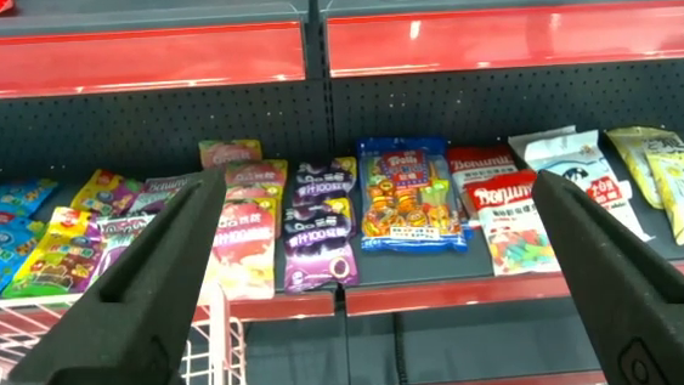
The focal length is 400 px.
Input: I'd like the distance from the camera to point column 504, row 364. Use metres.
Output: 0.867 metres
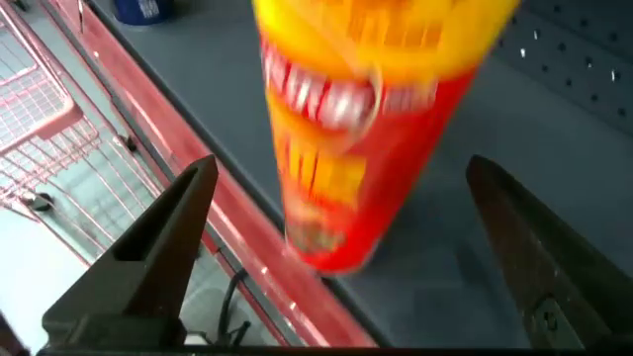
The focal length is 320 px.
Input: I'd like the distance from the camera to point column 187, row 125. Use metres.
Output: 0.278 metres
